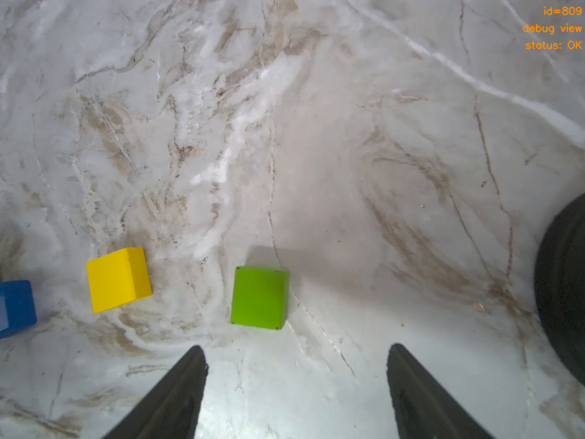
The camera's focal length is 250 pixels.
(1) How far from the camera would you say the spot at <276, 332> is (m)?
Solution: About 0.148 m.
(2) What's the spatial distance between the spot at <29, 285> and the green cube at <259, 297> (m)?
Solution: About 0.169 m.
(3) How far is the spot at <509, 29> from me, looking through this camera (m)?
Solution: About 0.148 m.
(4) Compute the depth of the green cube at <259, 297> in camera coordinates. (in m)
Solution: About 0.136 m.
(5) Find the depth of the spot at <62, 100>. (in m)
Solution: About 0.192 m.
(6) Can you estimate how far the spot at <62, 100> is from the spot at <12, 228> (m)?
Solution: About 0.096 m.
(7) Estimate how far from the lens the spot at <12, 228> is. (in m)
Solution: About 0.185 m.
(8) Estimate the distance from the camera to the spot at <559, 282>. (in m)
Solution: About 0.118 m.
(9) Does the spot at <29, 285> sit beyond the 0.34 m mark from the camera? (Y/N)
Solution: N.
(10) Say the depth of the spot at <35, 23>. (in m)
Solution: About 0.205 m.
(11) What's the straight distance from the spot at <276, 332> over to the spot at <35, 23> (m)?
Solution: About 0.300 m.
